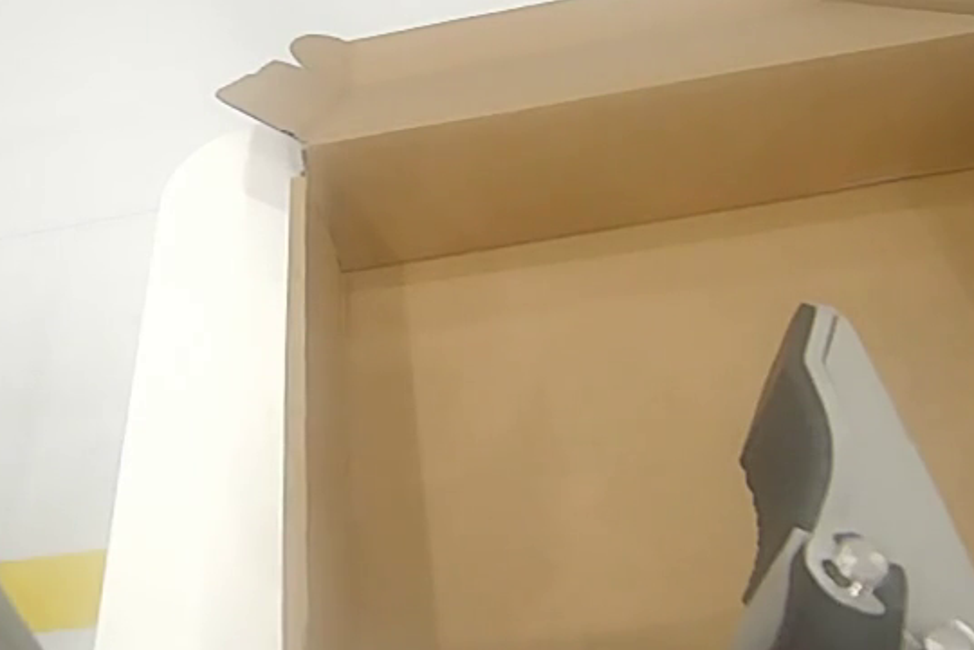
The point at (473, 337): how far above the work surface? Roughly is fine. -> Its height is 0 centimetres.
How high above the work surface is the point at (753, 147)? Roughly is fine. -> Its height is 3 centimetres.
